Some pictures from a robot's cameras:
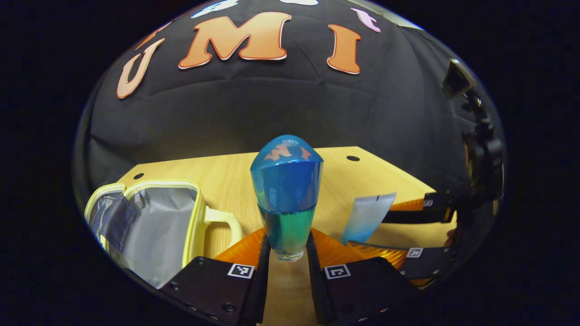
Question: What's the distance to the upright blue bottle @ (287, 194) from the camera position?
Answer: 7.4 centimeters

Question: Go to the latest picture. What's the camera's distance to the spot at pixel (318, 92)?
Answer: 46.5 centimeters

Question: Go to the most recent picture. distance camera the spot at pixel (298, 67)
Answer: 39.2 centimeters

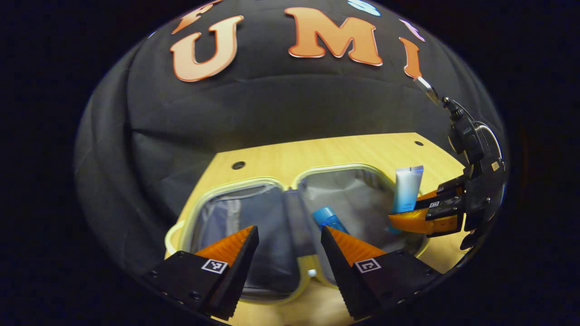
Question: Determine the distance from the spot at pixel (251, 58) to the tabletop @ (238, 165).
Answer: 45.0 centimeters

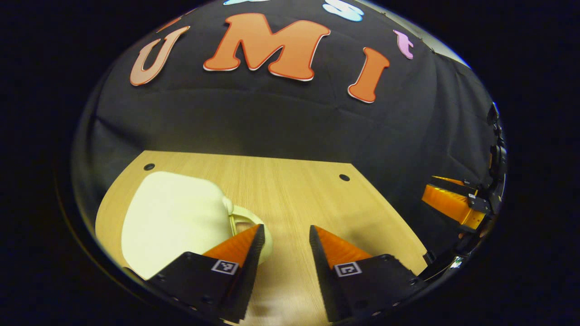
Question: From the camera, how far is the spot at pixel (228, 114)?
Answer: 41.1 centimeters

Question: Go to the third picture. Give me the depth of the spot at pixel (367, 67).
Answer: 32.7 centimeters

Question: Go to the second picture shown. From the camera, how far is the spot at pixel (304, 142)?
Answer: 59.3 centimeters

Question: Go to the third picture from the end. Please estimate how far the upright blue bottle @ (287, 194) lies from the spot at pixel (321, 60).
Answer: 57.1 centimeters

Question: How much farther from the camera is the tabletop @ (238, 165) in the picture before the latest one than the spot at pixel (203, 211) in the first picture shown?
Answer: 29.7 centimeters

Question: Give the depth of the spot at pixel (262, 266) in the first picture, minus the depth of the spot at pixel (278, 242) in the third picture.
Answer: -23.0 centimeters

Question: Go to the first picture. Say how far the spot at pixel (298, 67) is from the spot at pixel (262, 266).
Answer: 56.1 centimeters

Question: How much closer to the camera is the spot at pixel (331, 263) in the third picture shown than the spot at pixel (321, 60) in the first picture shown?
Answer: 31.7 centimeters

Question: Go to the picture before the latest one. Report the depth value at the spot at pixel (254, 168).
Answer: 48.0 centimeters

